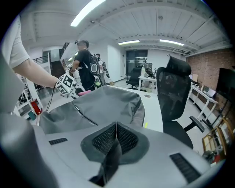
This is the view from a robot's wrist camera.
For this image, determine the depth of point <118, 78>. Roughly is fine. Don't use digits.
Four hundred eighteen centimetres.
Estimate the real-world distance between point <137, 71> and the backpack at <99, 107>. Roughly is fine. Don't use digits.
Two hundred fifty-six centimetres.
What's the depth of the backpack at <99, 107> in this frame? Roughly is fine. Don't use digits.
Twenty-four centimetres.
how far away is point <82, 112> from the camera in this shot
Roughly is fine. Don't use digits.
Twenty centimetres.
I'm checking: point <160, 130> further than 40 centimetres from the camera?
No.
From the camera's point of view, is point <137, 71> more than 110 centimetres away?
Yes.
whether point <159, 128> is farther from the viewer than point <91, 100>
No.
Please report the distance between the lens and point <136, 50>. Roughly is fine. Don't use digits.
Three hundred fifty-five centimetres.
